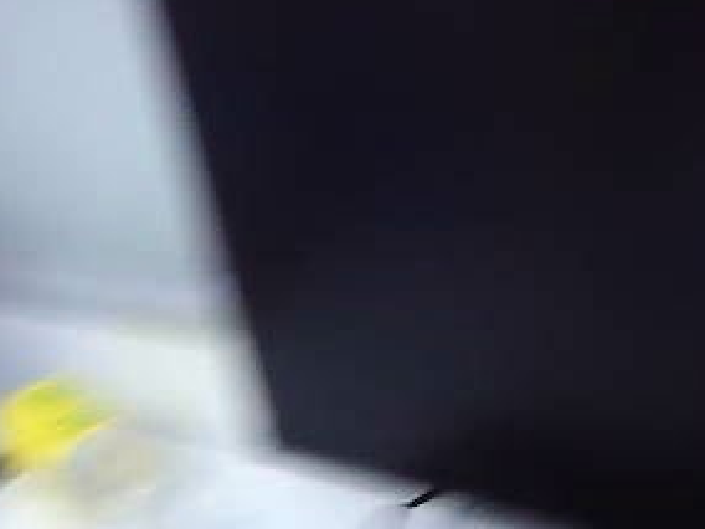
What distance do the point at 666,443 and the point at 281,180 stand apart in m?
0.179

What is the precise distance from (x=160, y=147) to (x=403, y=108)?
28.5 centimetres

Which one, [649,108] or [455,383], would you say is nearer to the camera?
[649,108]

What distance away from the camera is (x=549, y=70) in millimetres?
356

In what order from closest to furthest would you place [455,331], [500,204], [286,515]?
[500,204], [455,331], [286,515]

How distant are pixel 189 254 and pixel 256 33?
28.3 cm

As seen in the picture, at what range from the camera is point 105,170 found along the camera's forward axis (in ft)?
2.248

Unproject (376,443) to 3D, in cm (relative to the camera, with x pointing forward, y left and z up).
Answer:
(50.3, -1.1, -8.0)

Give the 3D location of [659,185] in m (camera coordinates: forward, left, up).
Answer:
(0.354, -0.096, 0.025)

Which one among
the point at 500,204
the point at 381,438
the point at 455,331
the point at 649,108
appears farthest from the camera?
the point at 381,438

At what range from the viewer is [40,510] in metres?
0.677

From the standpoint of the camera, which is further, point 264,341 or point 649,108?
point 264,341

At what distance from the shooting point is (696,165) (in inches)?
13.54

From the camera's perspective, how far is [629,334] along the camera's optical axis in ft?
1.282

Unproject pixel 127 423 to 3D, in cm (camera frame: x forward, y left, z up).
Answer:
(64.2, 12.8, -9.1)

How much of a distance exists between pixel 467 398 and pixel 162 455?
28.4 cm

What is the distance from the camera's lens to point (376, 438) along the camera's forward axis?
50.1 cm

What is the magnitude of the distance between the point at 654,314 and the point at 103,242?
0.429 meters

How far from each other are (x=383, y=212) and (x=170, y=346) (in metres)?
0.317

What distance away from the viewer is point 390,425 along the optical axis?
0.491 m

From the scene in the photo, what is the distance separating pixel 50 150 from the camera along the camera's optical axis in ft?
2.306

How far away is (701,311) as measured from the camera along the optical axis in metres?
0.369

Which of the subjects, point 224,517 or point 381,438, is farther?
point 224,517
